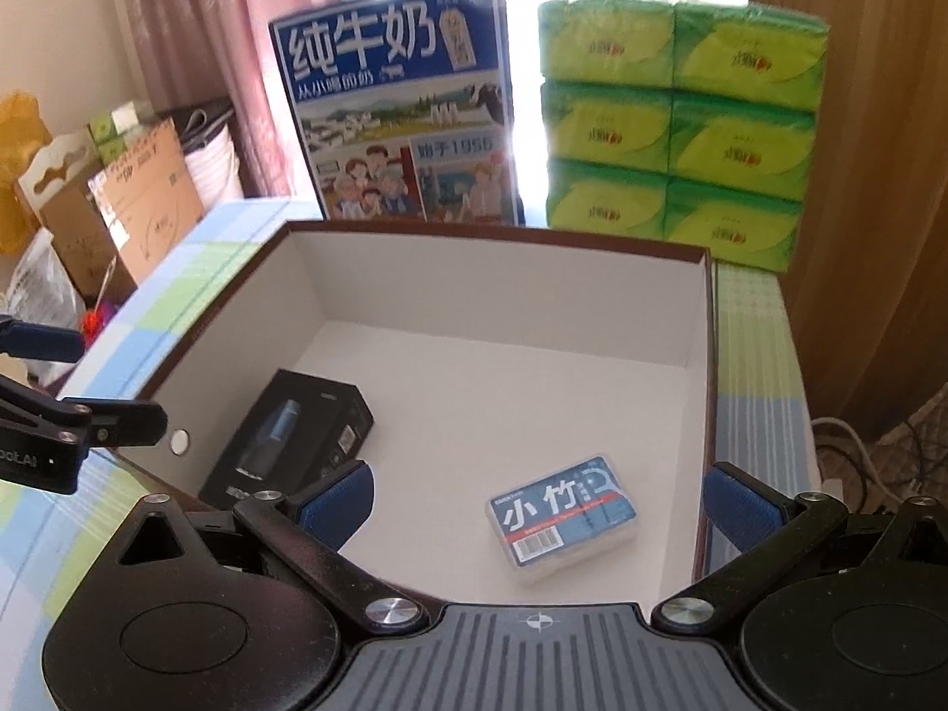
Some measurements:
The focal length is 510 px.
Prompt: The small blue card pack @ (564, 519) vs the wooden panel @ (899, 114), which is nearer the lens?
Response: small blue card pack

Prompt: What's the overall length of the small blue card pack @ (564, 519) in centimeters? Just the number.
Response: 7.9

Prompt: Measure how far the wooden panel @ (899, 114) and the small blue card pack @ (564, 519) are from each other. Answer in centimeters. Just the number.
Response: 55.5

